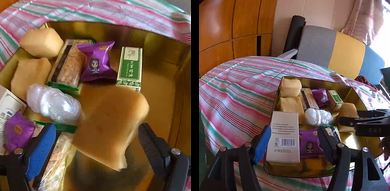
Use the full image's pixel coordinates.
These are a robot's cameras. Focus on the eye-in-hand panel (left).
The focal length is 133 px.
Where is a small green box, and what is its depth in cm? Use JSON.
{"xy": [129, 68], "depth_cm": 16.6}
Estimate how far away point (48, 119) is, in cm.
17.5
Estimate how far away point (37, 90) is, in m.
0.15
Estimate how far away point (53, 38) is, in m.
0.19
